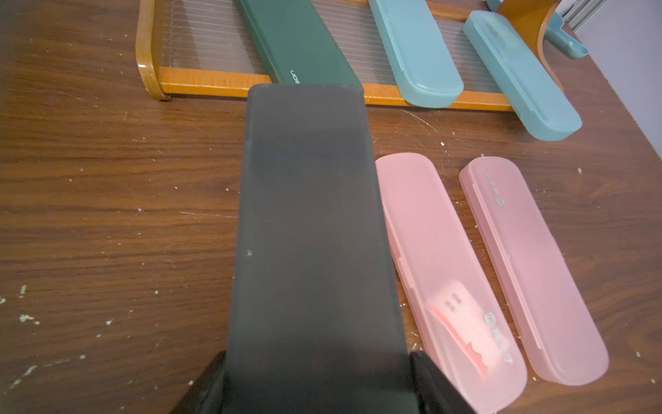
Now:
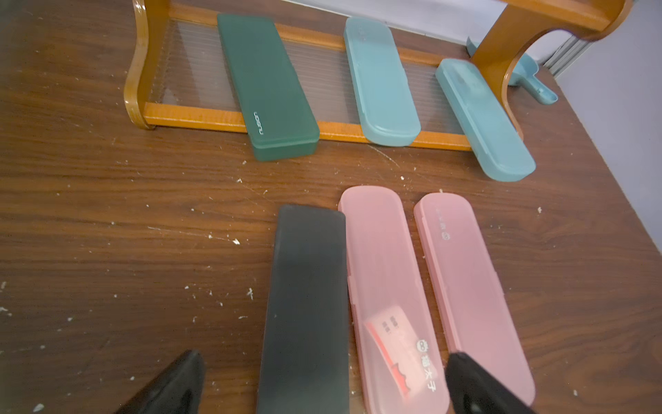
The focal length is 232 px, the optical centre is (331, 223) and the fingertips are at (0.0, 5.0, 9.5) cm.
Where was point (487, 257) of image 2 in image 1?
[543, 222]
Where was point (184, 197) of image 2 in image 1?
[216, 175]
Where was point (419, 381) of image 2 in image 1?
[495, 356]
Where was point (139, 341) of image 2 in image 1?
[191, 341]
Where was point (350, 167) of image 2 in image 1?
[388, 134]
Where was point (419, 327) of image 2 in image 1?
[483, 300]
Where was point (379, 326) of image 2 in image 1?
[443, 307]
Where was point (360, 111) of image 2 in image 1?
[397, 70]
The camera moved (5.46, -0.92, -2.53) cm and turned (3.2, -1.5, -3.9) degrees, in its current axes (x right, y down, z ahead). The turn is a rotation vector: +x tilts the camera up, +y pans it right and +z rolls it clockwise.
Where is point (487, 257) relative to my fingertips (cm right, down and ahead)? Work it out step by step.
Same point in image 1: (543, 222)
Lens distortion: small
Without the rotation = (543, 222) rotated by (-3.2, 1.5, 3.9) degrees = (554, 250)
Shift in x = 554 - 487 = 67 px
Pixels from centre = 554 - 331 = 223 px
Depth = (focal length * move right - pixels from centre * move ahead) / shift = (232 * 5.46 - 223 * (-2.53)) / 67 = (1266.72 - (-564.19)) / 67 = 1830.91 / 67 = 27.3 cm
Right of the camera: about 18.4 cm
Down from the camera: about 3.7 cm
From the fingertips = (right, down, depth) - fingertips = (18.4, 3.7, 27.3) - (0.0, 5.0, 9.5) = (18.4, -1.3, 17.8) cm
If I closed now, would that point be between the fingertips? no
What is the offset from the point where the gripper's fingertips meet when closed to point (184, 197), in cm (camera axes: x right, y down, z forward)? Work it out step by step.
Same point in image 1: (216, 175)
Lens distortion: small
Without the rotation = (216, 175) rotated by (-3.2, 1.5, 3.9) degrees = (228, 182)
Shift in x = 228 - 184 = 44 px
Pixels from centre = 228 - 331 = -103 px
Depth = (focal length * move right - pixels from centre * move ahead) / shift = (232 * 5.46 - (-103) * (-2.53)) / 44 = (1266.72 - 260.59) / 44 = 1006.13 / 44 = 22.9 cm
Right of the camera = (x - centre x) * depth / focal length = (184 - 331) * 22.9 / 232 = -14.5 cm
Down from the camera = (y - centre y) * depth / focal length = (197 - 223) * 22.9 / 232 = -2.6 cm
From the fingertips = (right, down, depth) - fingertips = (-14.5, -2.6, 22.9) - (0.0, 5.0, 9.5) = (-14.5, -7.6, 13.4) cm
If I closed now, would that point be between the fingertips? no
